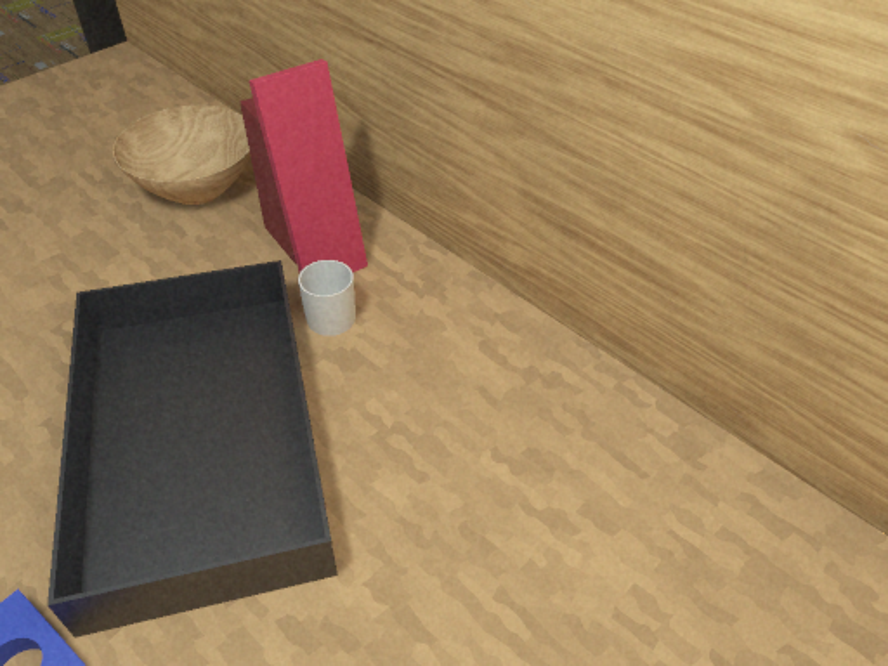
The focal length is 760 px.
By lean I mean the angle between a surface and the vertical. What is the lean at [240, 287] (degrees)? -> 0
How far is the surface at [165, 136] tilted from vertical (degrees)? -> 33
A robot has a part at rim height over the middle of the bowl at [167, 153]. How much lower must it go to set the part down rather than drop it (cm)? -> 6
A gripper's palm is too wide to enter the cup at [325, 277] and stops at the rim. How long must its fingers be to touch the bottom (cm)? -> 5
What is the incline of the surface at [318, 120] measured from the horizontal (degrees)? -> 77
